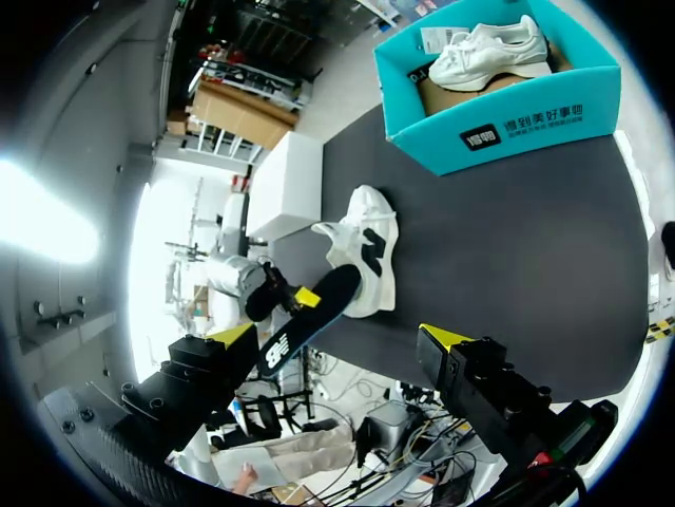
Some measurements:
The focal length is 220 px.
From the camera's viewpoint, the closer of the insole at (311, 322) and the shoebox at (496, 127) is the shoebox.
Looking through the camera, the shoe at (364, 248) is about 0.430 m away.
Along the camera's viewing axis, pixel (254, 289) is 0.412 m out.
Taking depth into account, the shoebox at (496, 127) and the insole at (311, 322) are 0.412 m apart.
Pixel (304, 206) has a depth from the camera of 0.670 m.
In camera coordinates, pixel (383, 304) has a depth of 0.439 m.
